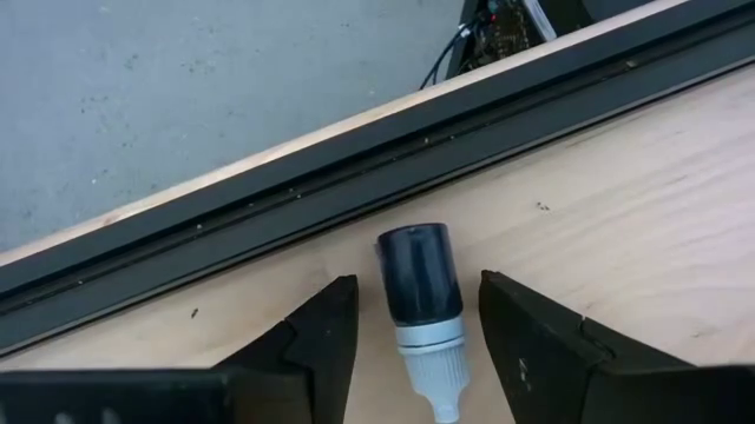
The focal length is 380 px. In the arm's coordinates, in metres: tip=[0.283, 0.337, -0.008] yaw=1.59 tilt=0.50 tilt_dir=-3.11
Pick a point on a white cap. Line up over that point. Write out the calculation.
White cap: pixel (431, 343)
Spot straight below the gripper: (416, 282)
Offset right in the image ~ 0.002 m
Offset up in the image ~ -0.013 m
Image right, in the arm's axes = (cos(yaw), sin(yaw)) = (cos(1.59), sin(1.59)) = (-0.019, 1.000)
Image up, in the arm's axes = (-sin(yaw), cos(yaw)) = (-1.000, -0.019)
Move = offset right * image right + offset up * image up = 0.002 * (-0.019, 1.000) + (-0.013) * (-1.000, -0.019) = (0.013, 0.002) m
New position = tip + move = (0.283, 0.337) + (0.013, 0.002) = (0.296, 0.339) m
Length of the move = sqrt(0.013**2 + 0.002**2) = 0.013 m
Lined up before moving (within 0.02 m)? 0.013 < 0.02, so yes
